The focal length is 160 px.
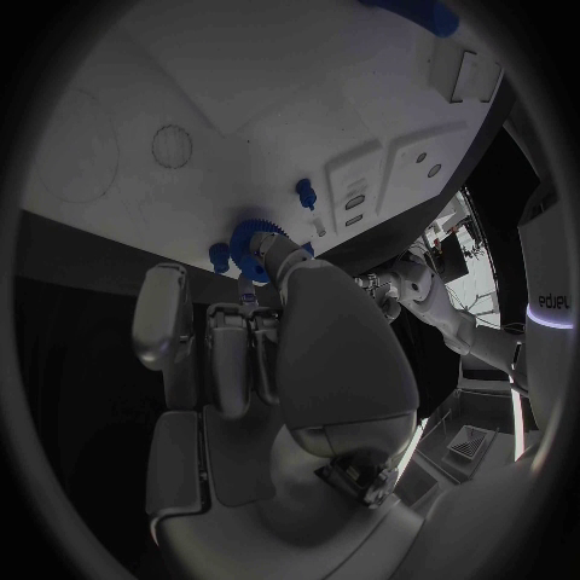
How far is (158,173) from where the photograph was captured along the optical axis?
0.070 metres

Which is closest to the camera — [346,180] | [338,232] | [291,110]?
[291,110]

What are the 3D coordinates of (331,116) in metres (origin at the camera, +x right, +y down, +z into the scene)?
(0.029, -0.088, 0.079)

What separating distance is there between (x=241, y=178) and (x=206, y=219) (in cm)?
4.3

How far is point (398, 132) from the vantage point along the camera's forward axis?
93mm

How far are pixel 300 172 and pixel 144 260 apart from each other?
0.524ft

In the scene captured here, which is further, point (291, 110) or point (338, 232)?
point (338, 232)

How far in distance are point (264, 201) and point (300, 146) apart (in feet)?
0.160

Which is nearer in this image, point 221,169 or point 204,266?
point 221,169

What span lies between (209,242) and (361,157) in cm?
15.1

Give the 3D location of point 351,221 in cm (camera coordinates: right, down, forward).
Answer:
(8.5, -7.1, 19.5)

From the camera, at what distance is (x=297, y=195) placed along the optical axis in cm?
13.7

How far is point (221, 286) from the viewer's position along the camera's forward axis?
0.257 metres

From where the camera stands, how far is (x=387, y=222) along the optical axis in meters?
0.258

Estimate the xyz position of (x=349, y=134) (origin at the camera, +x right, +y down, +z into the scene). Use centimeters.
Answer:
(4.7, -9.1, 9.3)

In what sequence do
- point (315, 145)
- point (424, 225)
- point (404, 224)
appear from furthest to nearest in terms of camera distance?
point (424, 225), point (404, 224), point (315, 145)

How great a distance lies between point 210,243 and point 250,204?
5.4 cm

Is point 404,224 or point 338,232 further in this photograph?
point 404,224

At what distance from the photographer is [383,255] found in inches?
18.67

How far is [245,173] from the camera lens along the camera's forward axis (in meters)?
0.100

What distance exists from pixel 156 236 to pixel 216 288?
0.152m

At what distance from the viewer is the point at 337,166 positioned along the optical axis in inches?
4.44

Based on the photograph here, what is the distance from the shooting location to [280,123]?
0.252 ft
